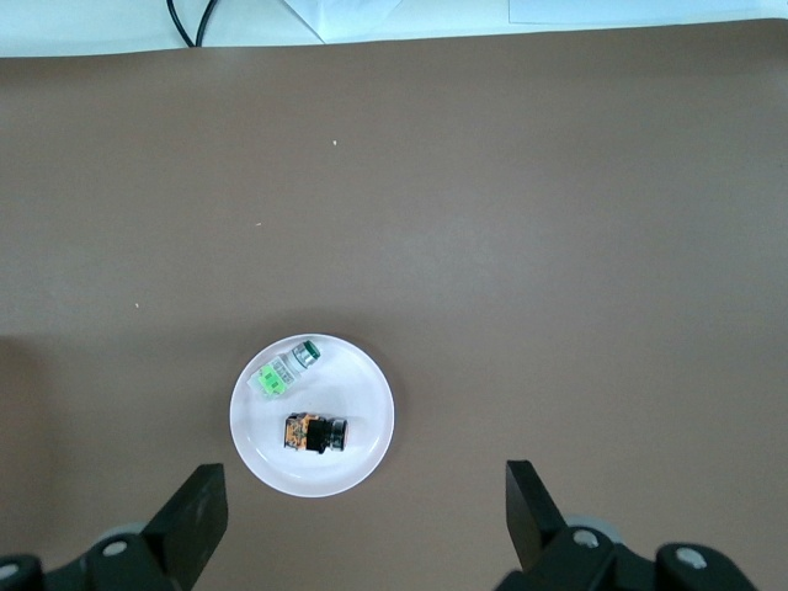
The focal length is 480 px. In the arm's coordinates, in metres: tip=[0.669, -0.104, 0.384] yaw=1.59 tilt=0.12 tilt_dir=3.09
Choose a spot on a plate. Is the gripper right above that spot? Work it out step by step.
Plate: at (342, 387)
Spot straight below the gripper: (381, 350)
Error right in the image: about -0.046 m
Error up in the image: about -0.042 m
Image right, in the arm's axes = (cos(yaw), sin(yaw)) = (cos(1.59), sin(1.59)) = (-0.019, 1.000)
Image up, in the arm's axes = (-sin(yaw), cos(yaw)) = (-1.000, -0.019)
Move = error right * image right + error up * image up = -0.046 * (-0.019, 1.000) + (-0.042) * (-1.000, -0.019) = (0.043, -0.045) m
Target = tip + move = (0.669, -0.104) + (0.043, -0.045) = (0.712, -0.149) m
Length of the move = sqrt(0.043^2 + (-0.045)^2) = 0.062 m
Lined up (within 0.02 m)? 0.062 >= 0.02, so no
